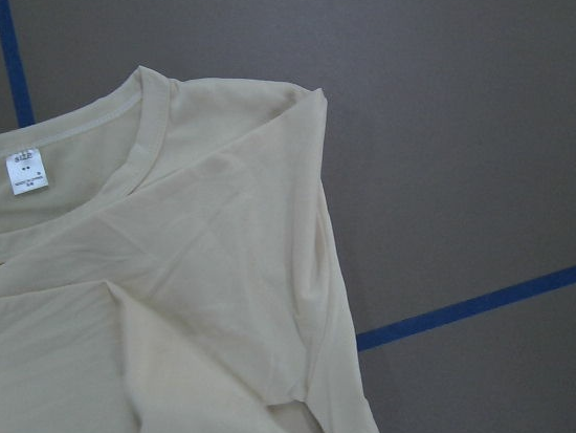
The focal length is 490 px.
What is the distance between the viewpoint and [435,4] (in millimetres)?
339

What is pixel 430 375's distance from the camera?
0.29 meters

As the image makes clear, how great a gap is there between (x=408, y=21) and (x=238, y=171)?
15.6cm

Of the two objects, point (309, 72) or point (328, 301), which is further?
point (309, 72)

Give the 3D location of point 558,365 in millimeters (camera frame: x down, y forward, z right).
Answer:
(91, 295, 165)

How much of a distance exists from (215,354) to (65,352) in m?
0.09

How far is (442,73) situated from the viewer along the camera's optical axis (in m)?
0.33

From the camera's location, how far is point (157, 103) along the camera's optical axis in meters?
0.32

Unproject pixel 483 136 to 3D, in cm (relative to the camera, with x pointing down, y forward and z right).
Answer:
(-5.2, 32.1, 12.8)

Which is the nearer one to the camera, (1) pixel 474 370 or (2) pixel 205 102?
(1) pixel 474 370

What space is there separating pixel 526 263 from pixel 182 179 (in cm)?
22.2

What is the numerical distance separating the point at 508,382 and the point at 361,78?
21.1 centimetres

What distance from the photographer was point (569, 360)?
296 millimetres

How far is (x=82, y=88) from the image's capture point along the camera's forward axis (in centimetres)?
31.5

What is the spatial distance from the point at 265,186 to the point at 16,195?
0.15m

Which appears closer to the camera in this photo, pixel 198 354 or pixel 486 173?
pixel 198 354

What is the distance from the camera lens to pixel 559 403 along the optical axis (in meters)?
0.29

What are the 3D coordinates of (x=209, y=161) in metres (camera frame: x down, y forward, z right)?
(-0.034, 0.309, -0.049)

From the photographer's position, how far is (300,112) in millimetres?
313

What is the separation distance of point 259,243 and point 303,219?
1.23 inches

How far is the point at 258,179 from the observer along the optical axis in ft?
1.01
